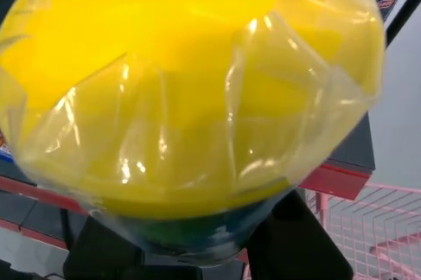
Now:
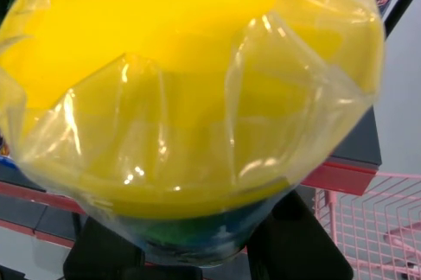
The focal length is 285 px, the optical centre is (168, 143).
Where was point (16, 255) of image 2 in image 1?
[0, 251]
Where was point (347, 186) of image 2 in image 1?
[342, 190]
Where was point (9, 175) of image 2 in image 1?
out of view
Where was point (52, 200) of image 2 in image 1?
[41, 195]
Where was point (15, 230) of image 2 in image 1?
[1, 225]
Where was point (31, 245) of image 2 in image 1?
[16, 242]
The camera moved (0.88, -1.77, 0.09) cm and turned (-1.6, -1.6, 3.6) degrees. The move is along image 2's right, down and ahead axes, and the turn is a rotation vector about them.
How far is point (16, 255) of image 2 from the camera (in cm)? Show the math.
In image 1: (0, 251)
Lens distortion: small
With the camera's turn undone = (0, 251) rotated by (1.6, 1.6, -3.6) degrees = (19, 250)
Disparity in y = 250 - 255 = -5 px, too small to triangulate
Depth: about 117.0 cm
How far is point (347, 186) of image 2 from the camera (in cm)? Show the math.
In image 1: (342, 190)
Lens distortion: small
With the camera's turn undone = (342, 190) rotated by (1.6, 1.6, -3.6) degrees = (355, 171)
Disparity in y = 171 - 186 = -15 px
Pixels from centre = 171 - 143 = 28 px
Depth = (focal length * move down - pixels from centre * move ahead) / disparity = (285 * (-1.77) - 28 * 0.09) / (-15) = (-504.45 - 2.52) / (-15) = -506.97 / (-15) = 33.8 cm
